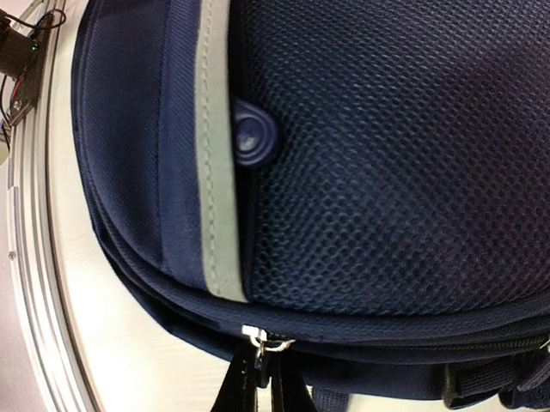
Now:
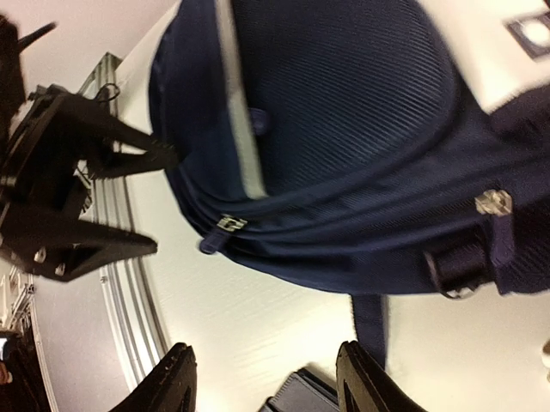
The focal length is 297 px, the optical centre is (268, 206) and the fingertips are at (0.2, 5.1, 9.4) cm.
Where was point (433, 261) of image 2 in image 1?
[453, 378]
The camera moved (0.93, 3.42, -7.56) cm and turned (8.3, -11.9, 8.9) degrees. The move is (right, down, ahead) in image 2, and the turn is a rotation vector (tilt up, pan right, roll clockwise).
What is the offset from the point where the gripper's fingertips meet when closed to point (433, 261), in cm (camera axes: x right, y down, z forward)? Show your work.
Same point in image 1: (453, 378)
Lens distortion: too large to triangulate
Depth by eye ≈ 13.1 cm
Right of the camera ≈ 8.2 cm
Down from the camera ≈ 2.7 cm
Offset = (right, down, depth) − fingertips = (8.2, 2.7, 13.1) − (0.2, 5.1, 9.4) = (8.0, -2.4, 3.7) cm
Would closing now pinch that exact spot? no
